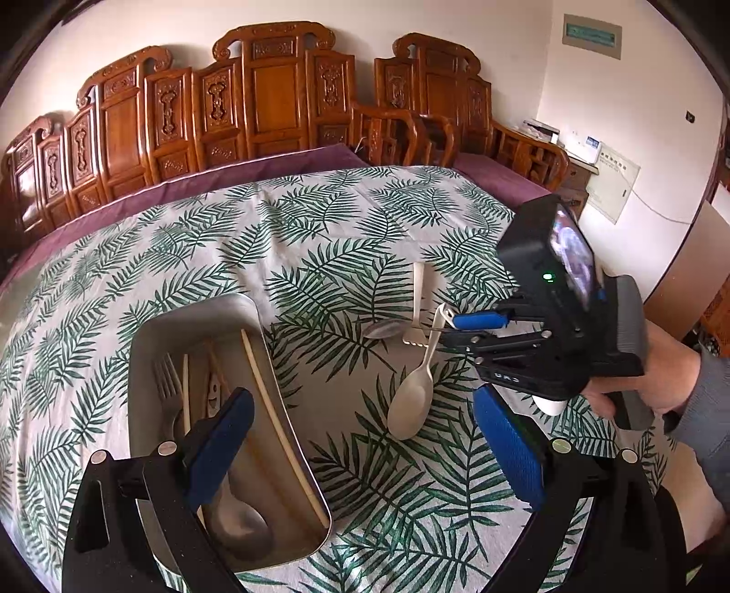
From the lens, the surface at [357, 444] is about 0.199 metres away.
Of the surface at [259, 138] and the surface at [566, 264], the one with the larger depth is the surface at [259, 138].
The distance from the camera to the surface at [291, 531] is 0.146 metres.
